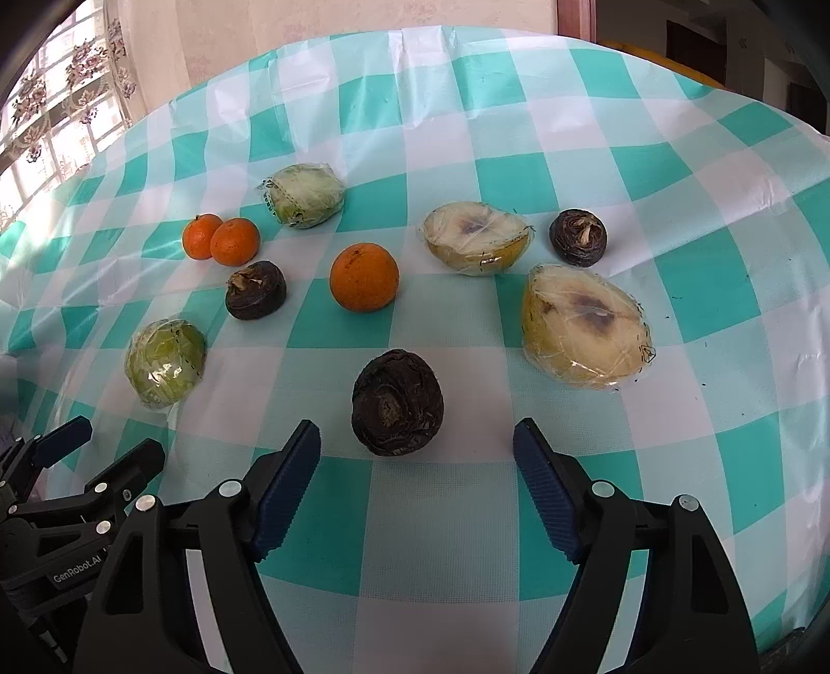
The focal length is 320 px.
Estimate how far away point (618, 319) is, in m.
0.118
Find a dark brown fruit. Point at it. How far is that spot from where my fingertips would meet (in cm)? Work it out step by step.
Where the fingertips would meet: pixel (420, 431), depth ≈ 12.9 cm
Dark brown fruit: pixel (396, 398), depth ≈ 11.4 cm
Ahead = object depth - fingertip depth = 11.4 - 12.9 = -1.5 cm
Right of the fingertips ≈ -0.9 cm
Down from the fingertips ≈ -1.6 cm
Distance = sqrt(ahead^2 + right^2 + down^2) = sqrt((-1.5)^2 + (-0.9)^2 + (-1.6)^2) = 2.4 cm
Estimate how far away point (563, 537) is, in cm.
6.5
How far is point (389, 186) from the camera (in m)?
0.242
